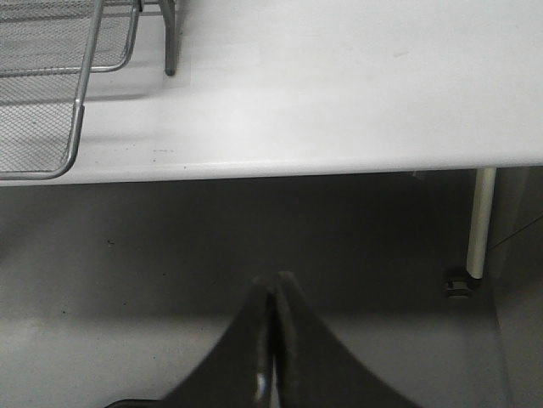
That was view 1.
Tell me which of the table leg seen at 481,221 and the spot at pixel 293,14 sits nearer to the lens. the spot at pixel 293,14
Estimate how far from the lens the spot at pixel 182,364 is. approx. 106.8 cm
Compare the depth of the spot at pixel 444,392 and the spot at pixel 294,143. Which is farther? the spot at pixel 444,392
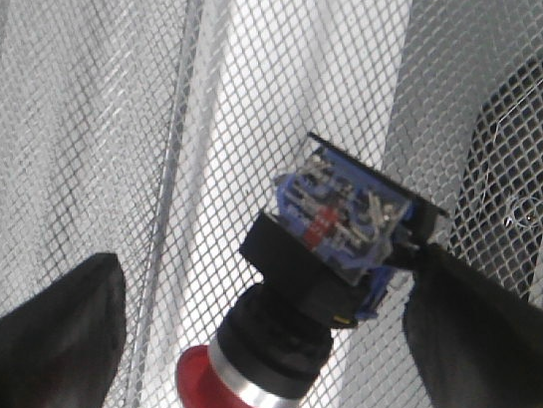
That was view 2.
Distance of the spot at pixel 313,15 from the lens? approx. 23.4 cm
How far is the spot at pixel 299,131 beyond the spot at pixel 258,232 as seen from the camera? approx. 10.3 cm
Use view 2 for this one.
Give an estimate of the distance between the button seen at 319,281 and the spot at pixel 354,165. approx. 3.2 cm
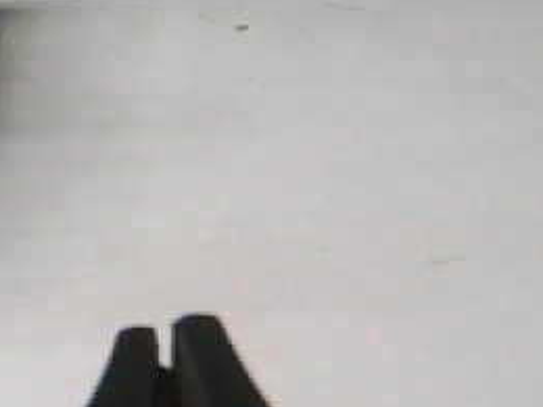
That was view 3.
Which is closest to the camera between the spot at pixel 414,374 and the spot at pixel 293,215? the spot at pixel 414,374
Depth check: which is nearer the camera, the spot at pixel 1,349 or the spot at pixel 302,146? the spot at pixel 1,349
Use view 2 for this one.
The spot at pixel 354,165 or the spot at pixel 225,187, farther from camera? the spot at pixel 225,187
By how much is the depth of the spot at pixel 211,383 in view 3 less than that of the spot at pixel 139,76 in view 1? 35.7 cm
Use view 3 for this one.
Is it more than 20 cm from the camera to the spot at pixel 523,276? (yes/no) yes
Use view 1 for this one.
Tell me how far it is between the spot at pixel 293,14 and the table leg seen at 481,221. approx. 61.3 cm
